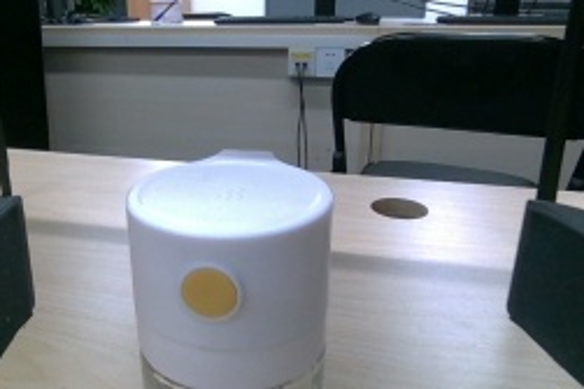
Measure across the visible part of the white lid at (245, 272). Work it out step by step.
Real span ≈ 5.3 cm
Edges: (133, 272), (326, 272)
Span in the image = 326 - 133 = 193 px
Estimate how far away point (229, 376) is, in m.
0.136
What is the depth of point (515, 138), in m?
1.377
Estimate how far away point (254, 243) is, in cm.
12.2
